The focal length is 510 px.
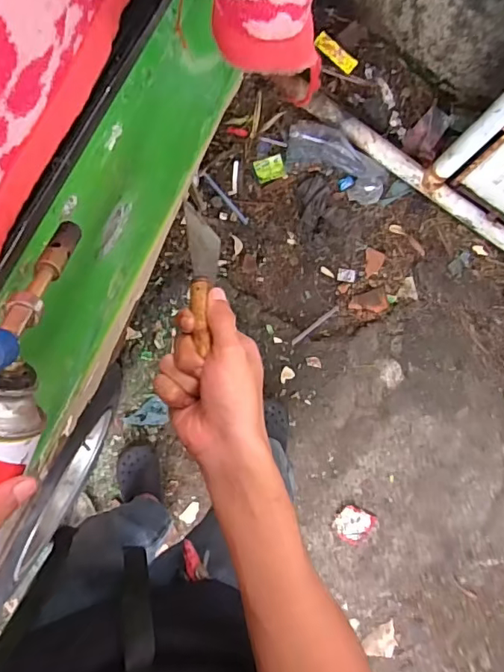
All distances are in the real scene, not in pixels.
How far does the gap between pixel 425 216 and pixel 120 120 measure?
115.1cm

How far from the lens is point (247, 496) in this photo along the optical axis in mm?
362

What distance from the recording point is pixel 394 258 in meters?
1.39

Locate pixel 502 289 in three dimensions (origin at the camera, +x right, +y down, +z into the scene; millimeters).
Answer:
(710, -132, 1398)

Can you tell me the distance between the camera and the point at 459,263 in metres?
1.40

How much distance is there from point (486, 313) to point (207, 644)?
1.25m

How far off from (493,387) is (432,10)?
3.195ft

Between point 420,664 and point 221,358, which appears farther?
point 420,664

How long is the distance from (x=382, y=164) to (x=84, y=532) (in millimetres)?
1115

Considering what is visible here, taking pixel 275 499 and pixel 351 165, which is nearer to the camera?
pixel 275 499

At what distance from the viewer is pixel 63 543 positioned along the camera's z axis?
2.402ft

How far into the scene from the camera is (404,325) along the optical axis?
4.479 feet

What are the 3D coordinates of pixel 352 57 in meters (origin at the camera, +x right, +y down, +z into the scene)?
(0.271, -0.735, 1.357)

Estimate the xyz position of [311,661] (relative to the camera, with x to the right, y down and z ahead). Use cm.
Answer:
(4.3, 23.3, 35.4)

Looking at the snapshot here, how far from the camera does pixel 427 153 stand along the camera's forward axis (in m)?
1.38

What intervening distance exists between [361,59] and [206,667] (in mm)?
1442

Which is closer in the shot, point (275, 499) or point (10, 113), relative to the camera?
point (10, 113)

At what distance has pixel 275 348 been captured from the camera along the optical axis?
52.39 inches

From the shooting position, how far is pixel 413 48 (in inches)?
52.43

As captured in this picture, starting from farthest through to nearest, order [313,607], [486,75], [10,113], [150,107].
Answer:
[486,75] > [150,107] > [313,607] > [10,113]

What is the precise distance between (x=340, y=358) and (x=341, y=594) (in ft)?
2.06

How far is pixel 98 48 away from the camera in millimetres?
344

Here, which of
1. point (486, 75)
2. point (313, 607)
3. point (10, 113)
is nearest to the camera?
point (10, 113)
